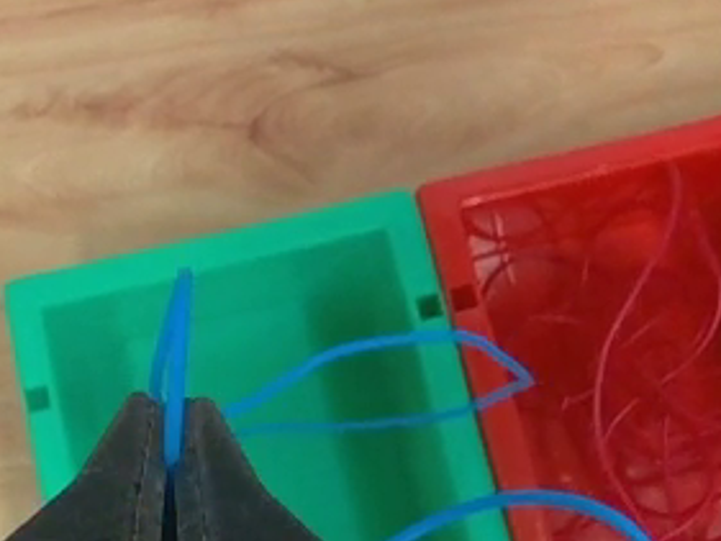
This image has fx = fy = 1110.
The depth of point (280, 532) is 4 inches.
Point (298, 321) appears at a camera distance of 15 inches.
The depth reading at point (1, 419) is 15 inches.
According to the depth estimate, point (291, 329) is 15 inches from the camera.
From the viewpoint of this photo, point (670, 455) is 15 inches away.
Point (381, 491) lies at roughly 15 inches from the camera.
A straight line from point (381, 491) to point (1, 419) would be 5 inches long.
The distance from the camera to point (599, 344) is 15 inches.
